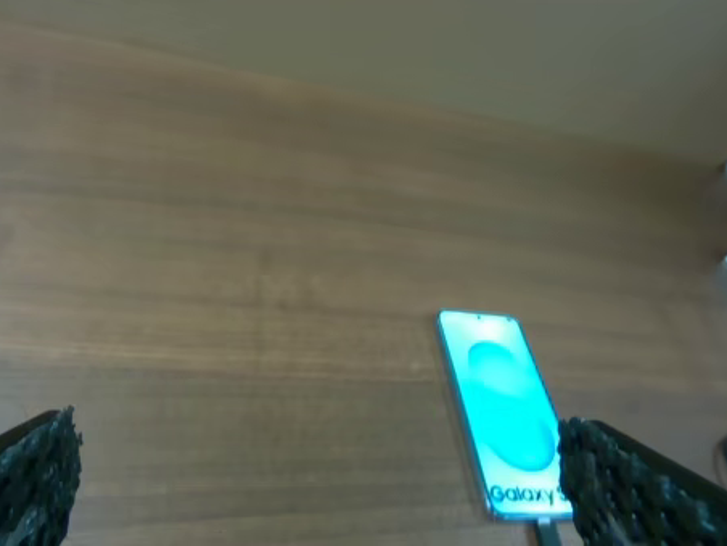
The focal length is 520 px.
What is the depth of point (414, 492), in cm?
29.2
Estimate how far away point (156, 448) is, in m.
0.269
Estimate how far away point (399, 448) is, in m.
0.308
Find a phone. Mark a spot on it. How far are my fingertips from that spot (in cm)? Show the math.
Where the fingertips would meet: at (325, 442), depth ≈ 9.5 cm
Phone: at (496, 376), depth ≈ 35.9 cm
Forward = object depth - fingertip depth = 35.9 - 9.5 = 26.4 cm
Right of the fingertips ≈ 11.5 cm
Down from the fingertips ≈ 4.8 cm
Distance = √(forward² + right² + down²) = √(26.4² + 11.5² + 4.8²) = 29.2 cm
